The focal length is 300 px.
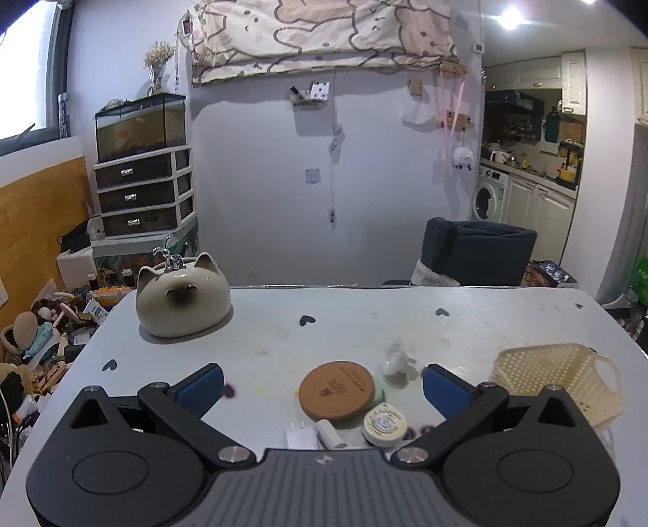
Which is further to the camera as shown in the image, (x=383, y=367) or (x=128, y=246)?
(x=128, y=246)

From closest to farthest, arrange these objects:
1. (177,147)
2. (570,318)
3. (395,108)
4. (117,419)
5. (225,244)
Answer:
1. (117,419)
2. (570,318)
3. (177,147)
4. (395,108)
5. (225,244)

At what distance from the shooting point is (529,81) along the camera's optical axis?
5.238ft

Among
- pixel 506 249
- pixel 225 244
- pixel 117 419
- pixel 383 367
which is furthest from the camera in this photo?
pixel 225 244

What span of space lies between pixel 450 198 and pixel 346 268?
534 millimetres

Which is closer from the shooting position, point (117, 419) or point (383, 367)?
point (117, 419)

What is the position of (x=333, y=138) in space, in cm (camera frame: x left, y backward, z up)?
(-3.9, -100.2, 57.8)

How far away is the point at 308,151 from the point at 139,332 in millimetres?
860

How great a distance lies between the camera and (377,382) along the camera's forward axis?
0.391 metres

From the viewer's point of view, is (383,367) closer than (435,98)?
Yes

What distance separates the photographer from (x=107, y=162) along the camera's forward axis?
77.4 cm

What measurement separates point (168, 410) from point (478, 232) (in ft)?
2.763

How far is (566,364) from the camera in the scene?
0.304m

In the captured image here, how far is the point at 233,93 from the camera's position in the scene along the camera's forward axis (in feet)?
2.902

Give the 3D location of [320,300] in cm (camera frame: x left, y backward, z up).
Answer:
(0.4, -58.8, -0.7)

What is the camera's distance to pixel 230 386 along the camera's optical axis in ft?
1.298

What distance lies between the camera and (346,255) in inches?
48.79

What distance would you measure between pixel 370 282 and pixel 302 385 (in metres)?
0.953

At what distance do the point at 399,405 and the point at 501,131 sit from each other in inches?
142.13

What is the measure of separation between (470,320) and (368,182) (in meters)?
0.749

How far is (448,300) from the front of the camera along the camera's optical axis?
23.15 inches

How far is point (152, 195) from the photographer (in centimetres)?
86.4

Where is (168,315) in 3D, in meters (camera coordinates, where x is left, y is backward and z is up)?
(0.252, -0.449, -0.031)
